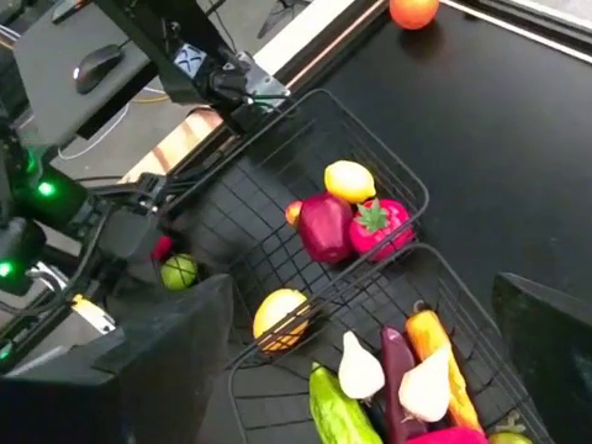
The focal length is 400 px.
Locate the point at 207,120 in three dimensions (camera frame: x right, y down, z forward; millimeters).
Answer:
(-163, -190, 765)

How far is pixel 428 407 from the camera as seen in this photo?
33.7 centimetres

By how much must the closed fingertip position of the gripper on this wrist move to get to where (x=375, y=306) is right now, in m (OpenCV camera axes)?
(0.073, 0.080, 0.353)

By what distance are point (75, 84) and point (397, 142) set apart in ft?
2.489

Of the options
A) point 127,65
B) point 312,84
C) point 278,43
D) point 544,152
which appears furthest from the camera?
point 127,65

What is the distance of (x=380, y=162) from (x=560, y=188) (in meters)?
0.223

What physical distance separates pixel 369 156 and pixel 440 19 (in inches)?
10.54

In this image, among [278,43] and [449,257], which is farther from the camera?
[278,43]

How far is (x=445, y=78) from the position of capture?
56.2cm

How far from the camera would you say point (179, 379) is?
0.257 feet

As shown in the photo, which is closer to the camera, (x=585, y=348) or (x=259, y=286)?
(x=585, y=348)

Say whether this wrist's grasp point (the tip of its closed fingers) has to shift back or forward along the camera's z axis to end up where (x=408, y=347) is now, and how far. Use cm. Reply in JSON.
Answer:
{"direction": "forward", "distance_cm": 29.1}

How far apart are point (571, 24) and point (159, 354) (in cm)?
62.2

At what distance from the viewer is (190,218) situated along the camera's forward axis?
2.243 ft

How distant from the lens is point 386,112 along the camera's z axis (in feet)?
1.917

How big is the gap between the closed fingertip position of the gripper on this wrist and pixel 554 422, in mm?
50

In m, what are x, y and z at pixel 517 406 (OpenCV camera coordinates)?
(0.205, 0.171, 0.352)

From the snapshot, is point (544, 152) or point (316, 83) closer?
point (544, 152)

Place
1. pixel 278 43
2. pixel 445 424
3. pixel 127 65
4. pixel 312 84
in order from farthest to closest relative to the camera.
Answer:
pixel 127 65
pixel 278 43
pixel 312 84
pixel 445 424

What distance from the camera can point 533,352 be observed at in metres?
0.084

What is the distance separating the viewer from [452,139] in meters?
0.511

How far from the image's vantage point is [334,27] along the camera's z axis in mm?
715

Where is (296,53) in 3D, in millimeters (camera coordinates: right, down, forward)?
(2, -308, 733)

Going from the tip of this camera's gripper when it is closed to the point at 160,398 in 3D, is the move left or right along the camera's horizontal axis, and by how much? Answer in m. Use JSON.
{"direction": "left", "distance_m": 0.044}

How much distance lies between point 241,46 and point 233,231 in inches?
80.18

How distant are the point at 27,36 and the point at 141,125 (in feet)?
3.606

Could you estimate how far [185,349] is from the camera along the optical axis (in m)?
0.080
